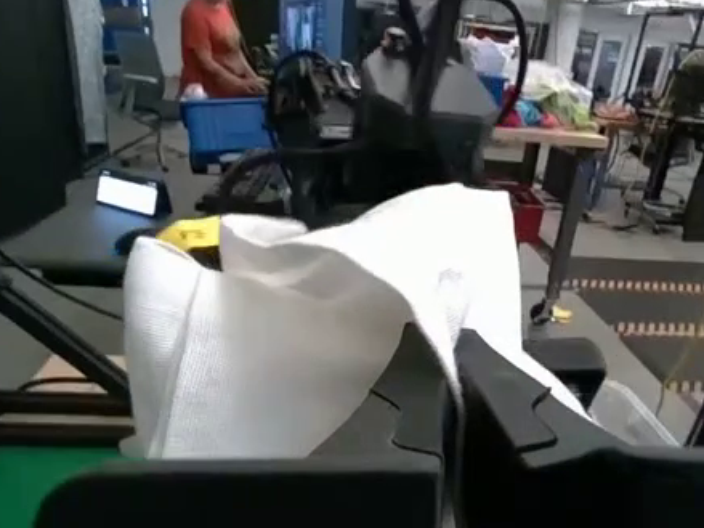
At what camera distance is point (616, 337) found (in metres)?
2.63

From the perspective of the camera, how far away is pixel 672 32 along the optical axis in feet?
14.94

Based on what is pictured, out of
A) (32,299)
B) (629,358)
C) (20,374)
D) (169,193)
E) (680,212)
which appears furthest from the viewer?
(680,212)

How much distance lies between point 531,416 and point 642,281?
12.612 ft

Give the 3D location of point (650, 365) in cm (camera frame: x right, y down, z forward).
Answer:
(143.7, 48.7, 239.4)

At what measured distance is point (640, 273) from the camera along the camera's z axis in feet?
11.49

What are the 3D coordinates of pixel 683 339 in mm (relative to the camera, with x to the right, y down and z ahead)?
(1786, 406, 2656)

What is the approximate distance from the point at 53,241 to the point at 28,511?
57.8 centimetres

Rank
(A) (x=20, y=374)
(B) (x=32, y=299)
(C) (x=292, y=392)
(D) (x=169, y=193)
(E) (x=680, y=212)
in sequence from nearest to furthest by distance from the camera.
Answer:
1. (C) (x=292, y=392)
2. (B) (x=32, y=299)
3. (A) (x=20, y=374)
4. (D) (x=169, y=193)
5. (E) (x=680, y=212)

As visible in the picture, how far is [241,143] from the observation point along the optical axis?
235.4cm

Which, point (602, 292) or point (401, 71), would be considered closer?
point (401, 71)

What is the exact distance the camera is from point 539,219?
2640mm

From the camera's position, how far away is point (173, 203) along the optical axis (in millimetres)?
1174

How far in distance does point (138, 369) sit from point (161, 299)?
0.059 feet

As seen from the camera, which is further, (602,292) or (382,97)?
(602,292)

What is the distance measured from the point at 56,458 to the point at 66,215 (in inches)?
25.28

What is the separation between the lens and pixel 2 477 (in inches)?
22.46

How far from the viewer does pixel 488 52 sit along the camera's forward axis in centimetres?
237.2

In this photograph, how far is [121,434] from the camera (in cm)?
62.0

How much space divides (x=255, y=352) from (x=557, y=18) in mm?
5563

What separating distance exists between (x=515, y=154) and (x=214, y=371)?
10.786ft

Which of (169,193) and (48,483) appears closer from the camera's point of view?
(48,483)

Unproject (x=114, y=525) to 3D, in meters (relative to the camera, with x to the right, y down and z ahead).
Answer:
(-0.016, 0.018, 0.037)
